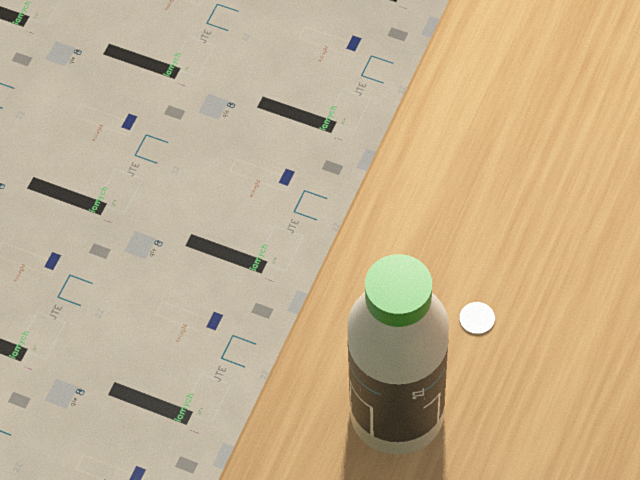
The camera sees the coin at (477,318) at a depth of 109.8 cm.
The camera sees the bottle at (397,357) at a depth of 97.7 cm.
The camera sees the point at (603,373) at a depth of 108.3 cm.
The camera sees the point at (362,358) at a depth of 98.7 cm.
The camera sees the point at (491,273) at a depth of 111.3 cm.
The camera sees the point at (278,18) at a depth of 204.3 cm.
The depth at the point at (409,446) is 105.7 cm.
The point at (129,4) sits 205.5 cm from the camera.
